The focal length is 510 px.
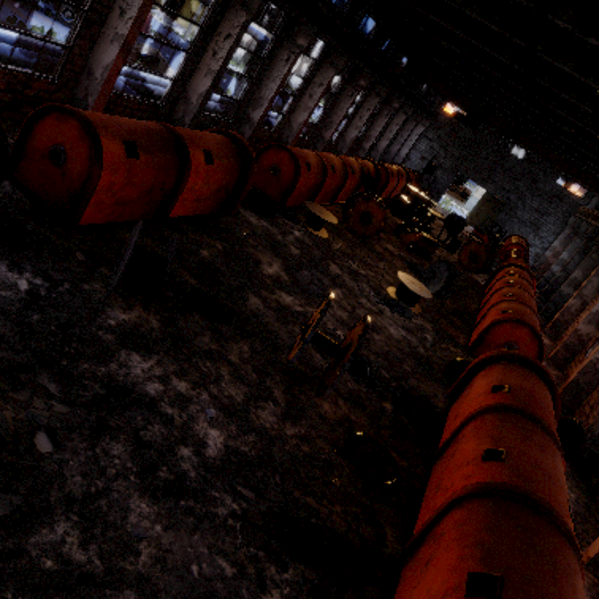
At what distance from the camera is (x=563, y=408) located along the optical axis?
62.4 ft

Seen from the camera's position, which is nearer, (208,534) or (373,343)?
(208,534)

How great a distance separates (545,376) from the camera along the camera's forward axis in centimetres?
1287

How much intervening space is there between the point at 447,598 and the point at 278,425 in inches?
162

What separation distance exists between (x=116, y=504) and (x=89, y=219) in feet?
21.4

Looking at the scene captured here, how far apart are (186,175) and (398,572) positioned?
9.73 m

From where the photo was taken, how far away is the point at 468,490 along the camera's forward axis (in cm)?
809

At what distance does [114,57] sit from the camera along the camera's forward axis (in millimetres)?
13435

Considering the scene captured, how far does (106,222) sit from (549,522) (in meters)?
10.2

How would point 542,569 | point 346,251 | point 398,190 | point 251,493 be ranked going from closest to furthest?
point 542,569
point 251,493
point 346,251
point 398,190

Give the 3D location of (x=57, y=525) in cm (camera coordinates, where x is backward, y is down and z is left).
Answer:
(-625, 243, 267)

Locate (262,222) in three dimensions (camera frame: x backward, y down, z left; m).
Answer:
(-17.67, -2.80, 1.29)

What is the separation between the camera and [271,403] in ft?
32.9

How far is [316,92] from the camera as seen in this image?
81.9 ft

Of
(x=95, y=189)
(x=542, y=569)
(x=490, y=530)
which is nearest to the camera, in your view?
(x=542, y=569)

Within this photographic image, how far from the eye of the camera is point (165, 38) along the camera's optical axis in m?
44.2

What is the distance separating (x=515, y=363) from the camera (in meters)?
13.1

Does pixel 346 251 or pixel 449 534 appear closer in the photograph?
pixel 449 534

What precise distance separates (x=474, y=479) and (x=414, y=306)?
1115cm

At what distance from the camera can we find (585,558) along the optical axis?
11.5m

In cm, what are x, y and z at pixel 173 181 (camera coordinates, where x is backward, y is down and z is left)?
(-1269, -305, 317)

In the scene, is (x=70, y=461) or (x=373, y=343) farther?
(x=373, y=343)

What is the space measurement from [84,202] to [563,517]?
1018 cm
